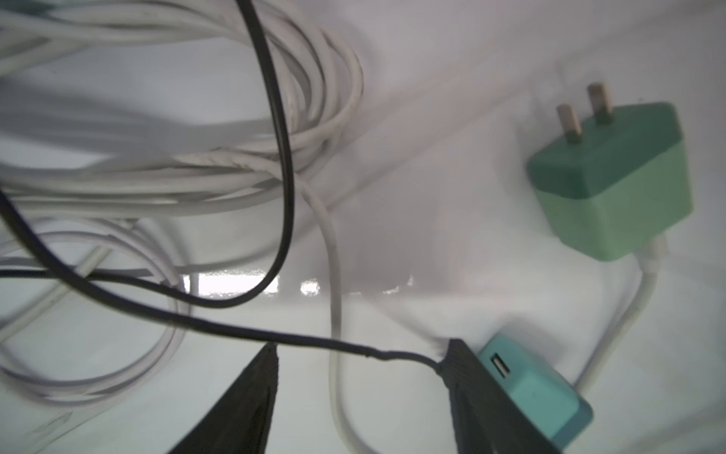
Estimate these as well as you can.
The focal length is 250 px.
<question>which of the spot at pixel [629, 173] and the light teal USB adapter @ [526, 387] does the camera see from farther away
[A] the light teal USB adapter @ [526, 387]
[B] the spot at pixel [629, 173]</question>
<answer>[A] the light teal USB adapter @ [526, 387]</answer>
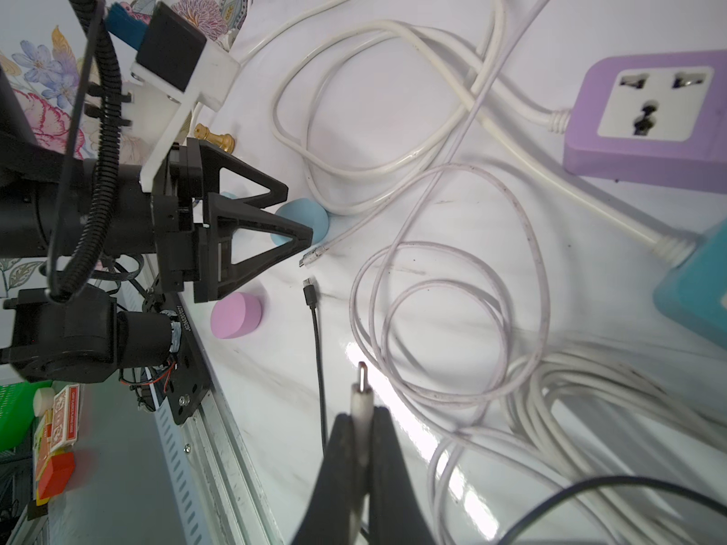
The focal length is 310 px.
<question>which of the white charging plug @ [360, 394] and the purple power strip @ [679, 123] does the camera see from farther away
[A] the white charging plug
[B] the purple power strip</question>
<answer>[B] the purple power strip</answer>
